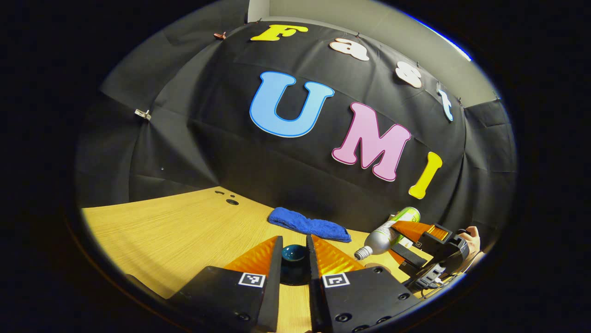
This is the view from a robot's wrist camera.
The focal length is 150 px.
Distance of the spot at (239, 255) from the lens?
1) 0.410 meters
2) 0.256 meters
2
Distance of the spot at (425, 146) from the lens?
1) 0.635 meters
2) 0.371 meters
1
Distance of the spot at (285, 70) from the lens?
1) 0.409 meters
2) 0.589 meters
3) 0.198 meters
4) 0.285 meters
2
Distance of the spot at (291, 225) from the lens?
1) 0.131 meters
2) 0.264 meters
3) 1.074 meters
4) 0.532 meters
4
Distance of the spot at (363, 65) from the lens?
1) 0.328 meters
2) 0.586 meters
2
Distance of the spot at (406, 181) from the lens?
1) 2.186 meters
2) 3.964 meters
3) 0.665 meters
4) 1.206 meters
3
